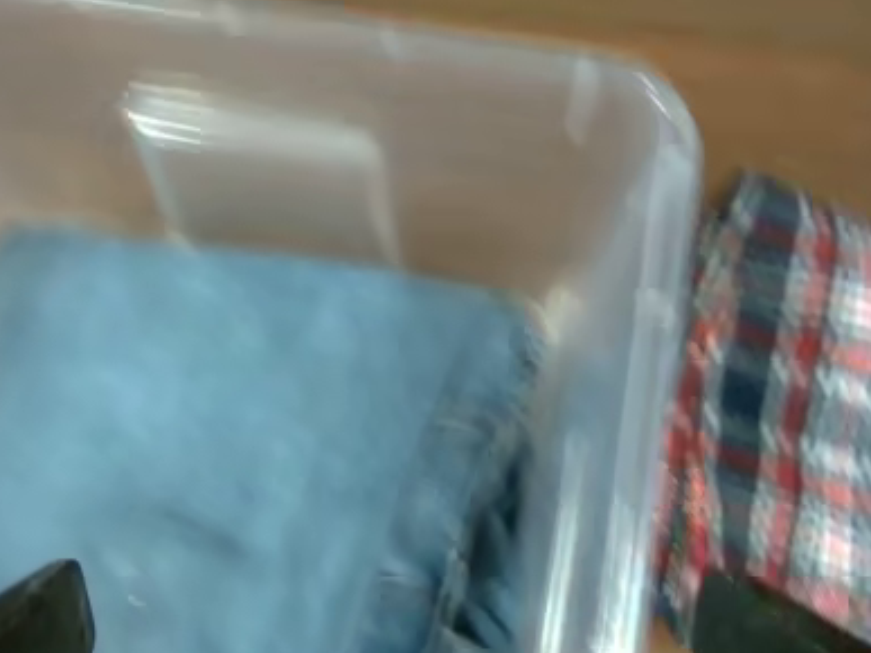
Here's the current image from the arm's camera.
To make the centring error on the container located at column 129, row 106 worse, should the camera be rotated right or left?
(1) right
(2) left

1

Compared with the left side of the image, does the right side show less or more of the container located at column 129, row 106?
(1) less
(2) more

1

